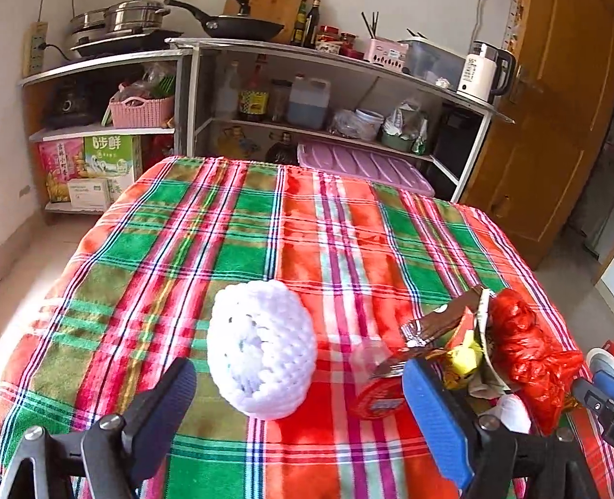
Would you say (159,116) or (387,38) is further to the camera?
(387,38)

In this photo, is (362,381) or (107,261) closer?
(362,381)

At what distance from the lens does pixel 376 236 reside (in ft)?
1.112

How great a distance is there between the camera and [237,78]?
3.309ft

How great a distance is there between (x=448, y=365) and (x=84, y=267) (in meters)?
0.295

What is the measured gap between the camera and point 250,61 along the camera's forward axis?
994 millimetres

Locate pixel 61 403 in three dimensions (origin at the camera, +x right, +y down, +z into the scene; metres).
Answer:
(-0.150, 0.089, 0.117)

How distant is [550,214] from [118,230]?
1803 millimetres

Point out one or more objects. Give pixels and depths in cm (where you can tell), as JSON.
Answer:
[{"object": "red-lidded cup", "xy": [378, 399], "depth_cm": 15.1}, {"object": "brown wrapper", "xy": [444, 321], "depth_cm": 21.2}, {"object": "crumpled red plastic bag", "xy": [526, 348], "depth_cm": 16.8}, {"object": "plaid-covered table", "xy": [254, 217], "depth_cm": 32.3}, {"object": "white foam fruit net", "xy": [261, 350]}]

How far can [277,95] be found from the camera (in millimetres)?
1102

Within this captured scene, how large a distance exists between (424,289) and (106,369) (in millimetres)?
281

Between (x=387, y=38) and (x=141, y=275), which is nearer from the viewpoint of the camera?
(x=141, y=275)

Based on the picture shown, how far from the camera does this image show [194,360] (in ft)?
0.566

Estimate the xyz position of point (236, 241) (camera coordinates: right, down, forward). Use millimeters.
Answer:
(-68, -8, 283)

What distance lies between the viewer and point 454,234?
39.9cm

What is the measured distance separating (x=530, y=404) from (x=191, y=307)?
0.887 ft

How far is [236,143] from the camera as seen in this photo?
122.0cm

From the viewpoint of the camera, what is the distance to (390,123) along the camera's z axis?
117.0 centimetres
